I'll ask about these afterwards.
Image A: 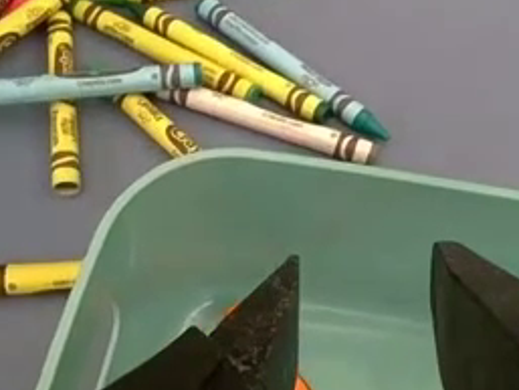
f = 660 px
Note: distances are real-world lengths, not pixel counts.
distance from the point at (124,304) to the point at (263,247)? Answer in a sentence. The vector from the point at (124,304) to the point at (263,247) has a length of 39 mm.
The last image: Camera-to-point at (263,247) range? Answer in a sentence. The distance from the camera to the point at (263,247) is 171 mm.
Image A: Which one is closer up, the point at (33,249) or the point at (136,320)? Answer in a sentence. Comparing the point at (33,249) with the point at (136,320), the nearer to the camera is the point at (136,320).
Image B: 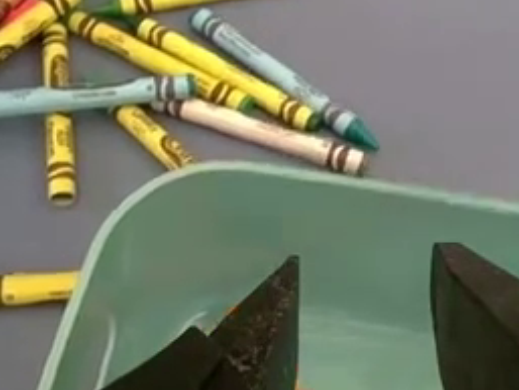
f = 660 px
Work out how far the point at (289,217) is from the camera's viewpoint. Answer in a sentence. Measured from the camera, the point at (289,217) is 162 mm away.
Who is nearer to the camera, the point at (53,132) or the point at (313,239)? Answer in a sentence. For the point at (53,132) versus the point at (313,239), closer to the camera is the point at (313,239).
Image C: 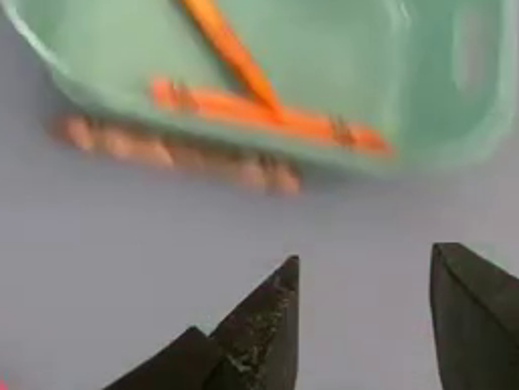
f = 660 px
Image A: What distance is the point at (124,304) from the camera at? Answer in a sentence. From where the picture was taken, the point at (124,304) is about 151 mm away.
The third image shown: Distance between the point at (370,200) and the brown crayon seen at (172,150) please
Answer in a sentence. In the real scene, the point at (370,200) and the brown crayon seen at (172,150) are separated by 79 mm, point to point.
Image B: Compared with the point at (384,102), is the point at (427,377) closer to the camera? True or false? True.
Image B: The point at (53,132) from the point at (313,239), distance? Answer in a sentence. Taking depth into account, the point at (53,132) and the point at (313,239) are 103 mm apart.
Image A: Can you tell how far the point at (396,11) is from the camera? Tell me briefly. The point at (396,11) sits 264 mm from the camera.
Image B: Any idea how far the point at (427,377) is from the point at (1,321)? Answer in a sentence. Measured point to point, the point at (427,377) and the point at (1,321) are 123 mm apart.
